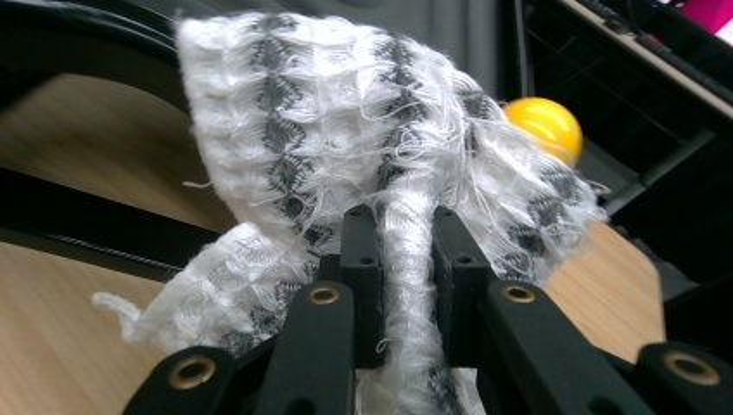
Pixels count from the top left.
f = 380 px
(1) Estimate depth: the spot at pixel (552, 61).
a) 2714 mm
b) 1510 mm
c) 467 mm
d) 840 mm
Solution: b
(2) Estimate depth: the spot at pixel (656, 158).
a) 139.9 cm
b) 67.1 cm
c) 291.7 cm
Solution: a
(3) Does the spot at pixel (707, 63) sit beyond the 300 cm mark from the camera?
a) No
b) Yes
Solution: a
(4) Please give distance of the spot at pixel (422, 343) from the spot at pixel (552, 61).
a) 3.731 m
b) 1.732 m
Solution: b
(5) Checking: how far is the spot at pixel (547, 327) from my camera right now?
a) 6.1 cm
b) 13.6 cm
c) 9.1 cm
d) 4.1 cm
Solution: a
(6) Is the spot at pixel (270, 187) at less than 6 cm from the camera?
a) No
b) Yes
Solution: a
